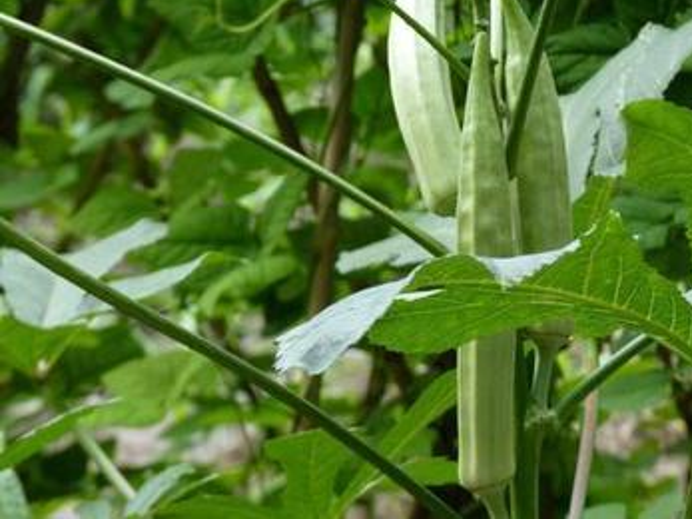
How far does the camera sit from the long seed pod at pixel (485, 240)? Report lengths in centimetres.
86.5
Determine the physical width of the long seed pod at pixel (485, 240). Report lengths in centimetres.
1.8
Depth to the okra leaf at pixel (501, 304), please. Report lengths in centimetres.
82.1
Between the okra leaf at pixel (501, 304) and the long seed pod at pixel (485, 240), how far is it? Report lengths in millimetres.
50
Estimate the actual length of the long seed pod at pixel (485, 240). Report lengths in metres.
0.178
